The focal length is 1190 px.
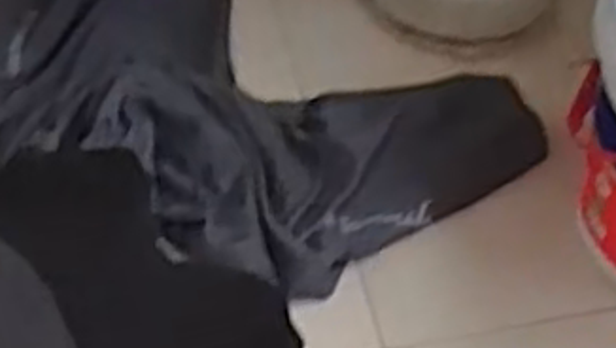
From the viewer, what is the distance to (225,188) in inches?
43.06

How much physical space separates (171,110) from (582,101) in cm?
36.4

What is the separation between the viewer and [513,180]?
109.3cm

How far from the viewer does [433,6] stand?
120.2 cm

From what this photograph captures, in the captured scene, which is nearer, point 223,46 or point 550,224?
point 550,224

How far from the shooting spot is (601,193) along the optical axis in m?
0.993

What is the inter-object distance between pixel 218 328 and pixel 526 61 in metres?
0.576

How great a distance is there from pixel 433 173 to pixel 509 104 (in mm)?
114

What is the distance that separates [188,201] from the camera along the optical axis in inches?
43.32

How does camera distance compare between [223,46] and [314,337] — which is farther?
[223,46]

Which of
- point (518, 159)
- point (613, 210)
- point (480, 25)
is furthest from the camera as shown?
point (480, 25)

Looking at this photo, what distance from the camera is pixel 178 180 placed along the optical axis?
3.586ft

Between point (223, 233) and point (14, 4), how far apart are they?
438mm

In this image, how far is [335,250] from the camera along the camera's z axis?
3.331ft

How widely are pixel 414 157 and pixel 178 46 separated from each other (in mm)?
327

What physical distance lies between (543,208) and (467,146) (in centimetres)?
9.3

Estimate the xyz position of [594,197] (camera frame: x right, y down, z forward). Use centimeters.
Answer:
(24.6, 2.0, 100.6)

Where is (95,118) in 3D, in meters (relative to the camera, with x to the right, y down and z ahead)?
(-0.181, -0.048, 1.035)

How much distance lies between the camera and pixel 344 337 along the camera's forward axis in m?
0.990

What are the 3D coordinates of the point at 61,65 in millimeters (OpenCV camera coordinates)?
(-238, -106, 1177)

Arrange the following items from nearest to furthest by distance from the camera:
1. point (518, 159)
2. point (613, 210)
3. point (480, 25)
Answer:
point (613, 210) → point (518, 159) → point (480, 25)

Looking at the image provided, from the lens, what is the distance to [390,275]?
3.389 ft

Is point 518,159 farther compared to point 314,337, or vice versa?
point 518,159
